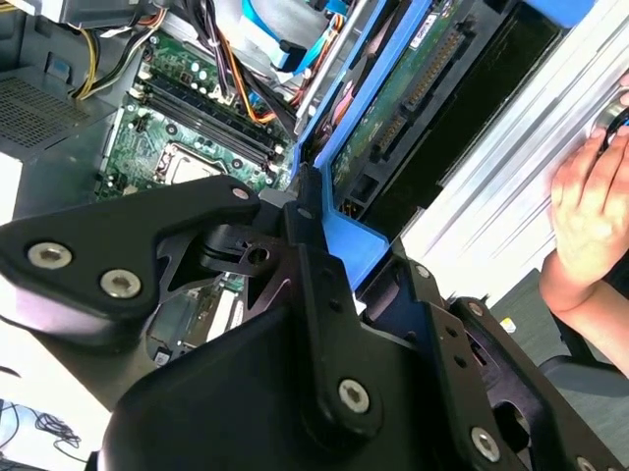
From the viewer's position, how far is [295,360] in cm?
7.3

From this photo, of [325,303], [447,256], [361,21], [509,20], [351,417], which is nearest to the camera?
[351,417]

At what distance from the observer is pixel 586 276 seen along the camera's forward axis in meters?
0.476

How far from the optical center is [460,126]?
12.1 centimetres

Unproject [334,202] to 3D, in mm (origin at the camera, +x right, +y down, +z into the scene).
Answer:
(8, -11, 141)

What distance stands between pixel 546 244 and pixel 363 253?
44.8 cm

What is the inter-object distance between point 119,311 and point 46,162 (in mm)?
314

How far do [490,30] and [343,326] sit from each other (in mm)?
93

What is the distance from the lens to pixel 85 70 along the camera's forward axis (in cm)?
38.2

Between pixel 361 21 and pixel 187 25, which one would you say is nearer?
pixel 361 21

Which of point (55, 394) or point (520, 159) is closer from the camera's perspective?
point (55, 394)

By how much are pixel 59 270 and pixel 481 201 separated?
46.2 cm

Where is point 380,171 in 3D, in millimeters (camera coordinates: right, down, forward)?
(23, -21, 130)

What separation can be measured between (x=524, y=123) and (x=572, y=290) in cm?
26.0

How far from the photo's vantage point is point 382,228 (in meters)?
0.137

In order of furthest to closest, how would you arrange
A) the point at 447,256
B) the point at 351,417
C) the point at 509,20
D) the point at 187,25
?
the point at 447,256 → the point at 187,25 → the point at 509,20 → the point at 351,417

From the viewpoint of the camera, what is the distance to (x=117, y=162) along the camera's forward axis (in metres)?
0.423

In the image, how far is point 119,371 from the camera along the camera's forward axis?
64mm

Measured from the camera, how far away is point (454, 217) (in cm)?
46.8

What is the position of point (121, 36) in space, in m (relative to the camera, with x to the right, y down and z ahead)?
(-0.182, -0.186, 0.365)

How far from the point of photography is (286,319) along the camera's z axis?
0.081 meters

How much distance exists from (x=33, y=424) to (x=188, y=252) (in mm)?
2489

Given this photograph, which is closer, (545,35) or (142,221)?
(142,221)
